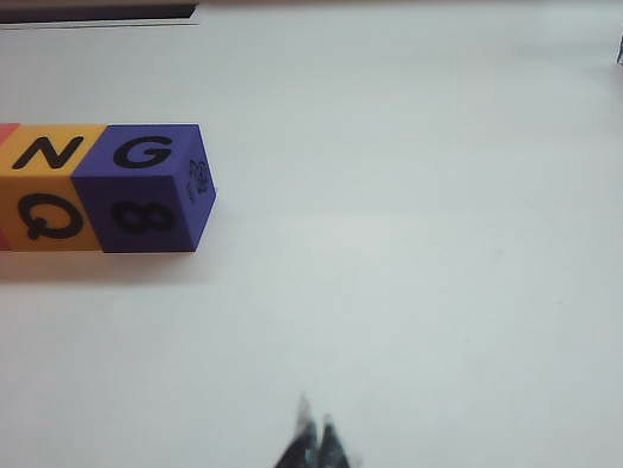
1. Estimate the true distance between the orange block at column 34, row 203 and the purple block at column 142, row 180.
The straight-line distance between the orange block at column 34, row 203 and the purple block at column 142, row 180 is 0.062 m.
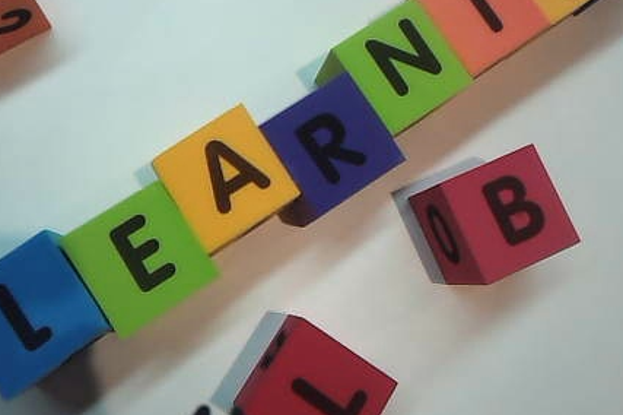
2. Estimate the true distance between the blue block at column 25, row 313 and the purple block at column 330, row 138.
The straight-line distance between the blue block at column 25, row 313 and the purple block at column 330, row 138 is 0.150 m.
